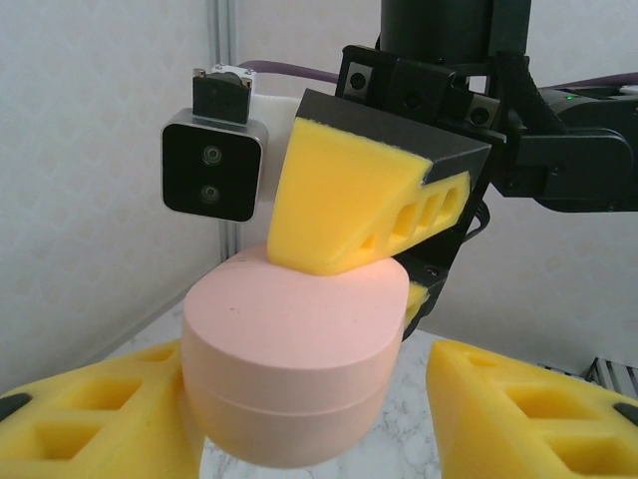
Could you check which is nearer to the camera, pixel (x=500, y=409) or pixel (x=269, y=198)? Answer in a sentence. It's pixel (x=500, y=409).
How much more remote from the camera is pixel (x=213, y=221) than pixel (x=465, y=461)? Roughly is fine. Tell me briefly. About 75 cm.
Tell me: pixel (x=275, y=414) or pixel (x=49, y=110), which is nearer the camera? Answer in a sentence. Pixel (x=275, y=414) is closer to the camera.
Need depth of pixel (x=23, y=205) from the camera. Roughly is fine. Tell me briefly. Estimated at 45 cm.
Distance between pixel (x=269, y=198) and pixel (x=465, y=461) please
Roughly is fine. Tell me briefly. Best guess: 13 cm.
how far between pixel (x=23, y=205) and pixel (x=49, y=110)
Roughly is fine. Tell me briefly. approx 11 cm
